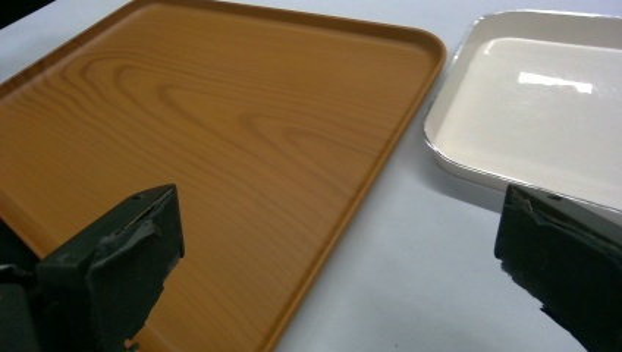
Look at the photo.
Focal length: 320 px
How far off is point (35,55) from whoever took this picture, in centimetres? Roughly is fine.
38 centimetres or so.
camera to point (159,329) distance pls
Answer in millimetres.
Maybe 152 millimetres.
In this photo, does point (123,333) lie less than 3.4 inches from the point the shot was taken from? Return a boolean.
True
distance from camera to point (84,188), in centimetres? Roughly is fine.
Roughly 22 centimetres from the viewpoint.
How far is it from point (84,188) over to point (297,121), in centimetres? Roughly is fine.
About 16 centimetres apart.
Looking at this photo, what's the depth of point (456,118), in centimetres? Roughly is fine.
I'd say 20 centimetres.
